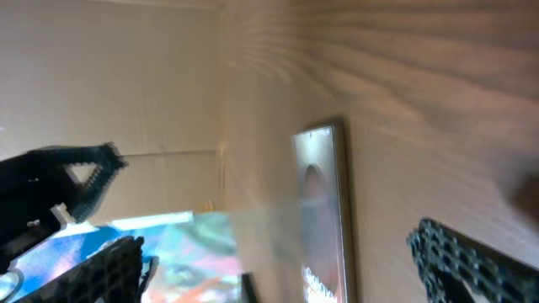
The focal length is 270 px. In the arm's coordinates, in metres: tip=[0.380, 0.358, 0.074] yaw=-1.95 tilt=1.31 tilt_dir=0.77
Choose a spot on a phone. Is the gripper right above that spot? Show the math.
Phone: pixel (328, 274)
Going straight down, the gripper lands at: (445, 231)
Offset right in the image ≈ -0.088 m
Offset up in the image ≈ -0.059 m
Image right, in the arm's axes = (cos(yaw), sin(yaw)) = (cos(-1.95), sin(-1.95)) = (-0.370, -0.929)
Image up, in the arm's axes = (-sin(yaw), cos(yaw)) = (0.929, -0.370)
Move = offset right · image right + offset up · image up = -0.088 · (-0.370, -0.929) + (-0.059) · (0.929, -0.370) = (-0.022, 0.104) m
Goal = tip + move = (0.380, 0.358) + (-0.022, 0.104) = (0.358, 0.462) m
Length of the move = √((-0.022)² + 0.104²) = 0.106 m
Lined up (within 0.02 m)? 0.106 ≥ 0.02, so no
